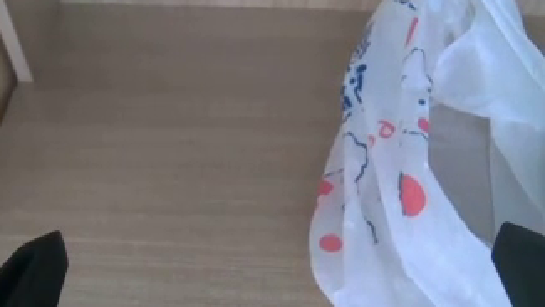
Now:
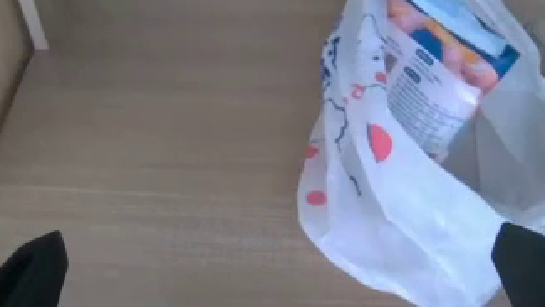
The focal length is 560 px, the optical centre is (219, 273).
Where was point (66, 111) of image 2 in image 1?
[51, 150]
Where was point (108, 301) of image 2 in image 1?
out of view
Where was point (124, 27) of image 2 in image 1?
[113, 55]
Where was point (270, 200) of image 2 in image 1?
[270, 248]
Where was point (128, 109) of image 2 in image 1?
[117, 147]
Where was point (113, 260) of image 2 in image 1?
out of view
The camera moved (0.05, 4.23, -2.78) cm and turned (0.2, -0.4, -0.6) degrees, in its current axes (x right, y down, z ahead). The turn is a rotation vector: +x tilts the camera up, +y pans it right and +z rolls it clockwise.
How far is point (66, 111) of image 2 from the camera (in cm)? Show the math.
In image 1: (51, 150)
Lens distortion: small
With the camera's turn undone = (51, 150) rotated by (-0.2, 0.4, 0.6) degrees = (57, 151)
Disparity in y = 151 - 111 = 40 px
Pixels from centre = 151 - 273 = -122 px
Depth = (focal length · move down - pixels from centre · move ahead) / disparity = (560 · 4.23 - (-122) · (-2.78)) / 40 = (2368.8 - 339.16) / 40 = 2029.64 / 40 = 50.7 cm
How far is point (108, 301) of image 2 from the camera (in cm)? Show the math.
In image 1: out of view, so can't triangulate
Depth by eye ≈ 40.4 cm
